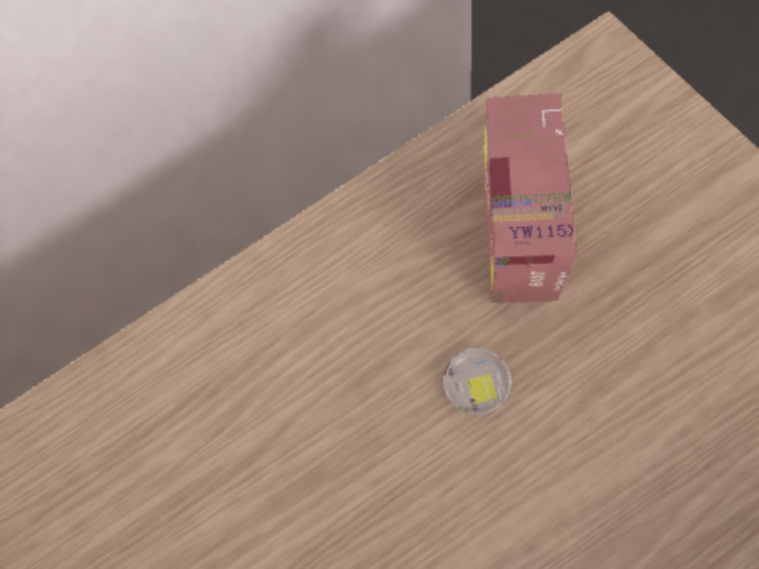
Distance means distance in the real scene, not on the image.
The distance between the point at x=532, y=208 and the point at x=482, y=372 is 8.0 in.
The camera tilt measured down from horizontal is 69°.
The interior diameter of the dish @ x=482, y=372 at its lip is 2.8 in.
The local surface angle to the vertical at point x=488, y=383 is 90°.
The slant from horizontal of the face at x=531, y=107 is 0°.
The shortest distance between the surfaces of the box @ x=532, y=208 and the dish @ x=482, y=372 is 2.3 in.
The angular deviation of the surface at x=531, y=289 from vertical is 0°.
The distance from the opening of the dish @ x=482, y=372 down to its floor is 0.4 in.
